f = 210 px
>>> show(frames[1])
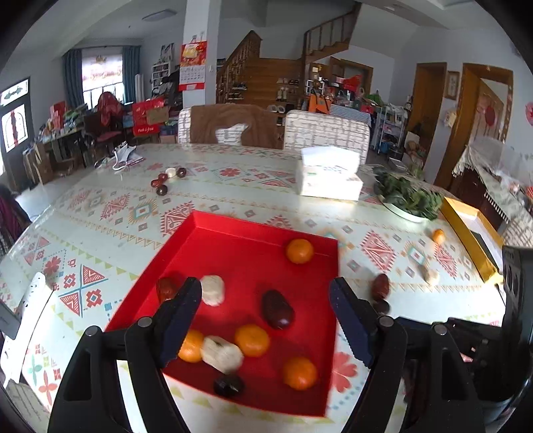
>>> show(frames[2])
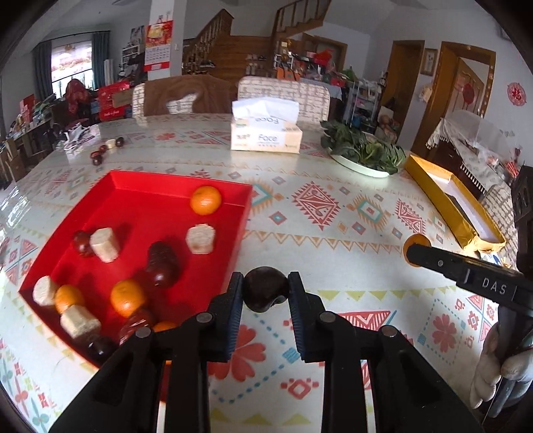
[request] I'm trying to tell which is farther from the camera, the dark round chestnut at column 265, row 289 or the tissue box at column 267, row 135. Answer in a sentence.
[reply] I'd go with the tissue box.
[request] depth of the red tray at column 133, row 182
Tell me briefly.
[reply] Close to 25.5 cm.
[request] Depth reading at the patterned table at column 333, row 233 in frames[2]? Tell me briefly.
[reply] Maybe 25.2 cm.
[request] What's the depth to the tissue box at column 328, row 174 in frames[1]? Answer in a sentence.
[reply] The tissue box at column 328, row 174 in frames[1] sits about 41.4 cm away.
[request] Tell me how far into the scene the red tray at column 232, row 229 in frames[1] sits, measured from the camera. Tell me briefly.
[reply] Around 32.0 cm.
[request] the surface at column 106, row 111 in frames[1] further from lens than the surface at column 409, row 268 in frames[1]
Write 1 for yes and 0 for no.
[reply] 1
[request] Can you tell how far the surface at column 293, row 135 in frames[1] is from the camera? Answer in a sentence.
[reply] Its depth is about 85.4 cm.
